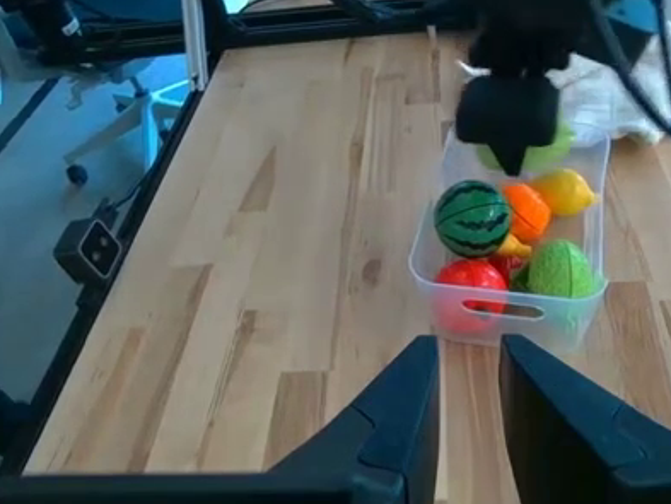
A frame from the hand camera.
Comparing how far point (x=492, y=347) and point (x=231, y=128) are from the camera, the nearer is point (x=492, y=347).
The estimated depth of point (x=521, y=130) from the camera is 331 mm.
Relative to the camera, point (x=315, y=144) sits at a depth of 643 mm.
